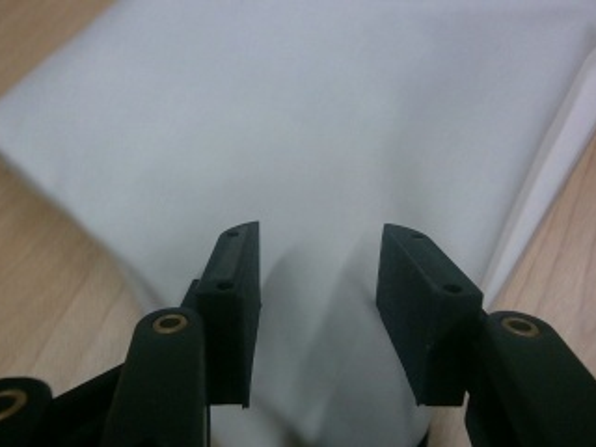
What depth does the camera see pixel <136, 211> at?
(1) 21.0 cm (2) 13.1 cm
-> 2
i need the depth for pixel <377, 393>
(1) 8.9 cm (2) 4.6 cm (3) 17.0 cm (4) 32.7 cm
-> 1
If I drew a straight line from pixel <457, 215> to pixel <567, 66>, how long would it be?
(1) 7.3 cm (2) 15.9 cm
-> 1
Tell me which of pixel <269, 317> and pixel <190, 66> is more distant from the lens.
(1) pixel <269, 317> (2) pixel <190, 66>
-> 2
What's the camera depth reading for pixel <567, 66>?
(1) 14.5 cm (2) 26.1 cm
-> 1
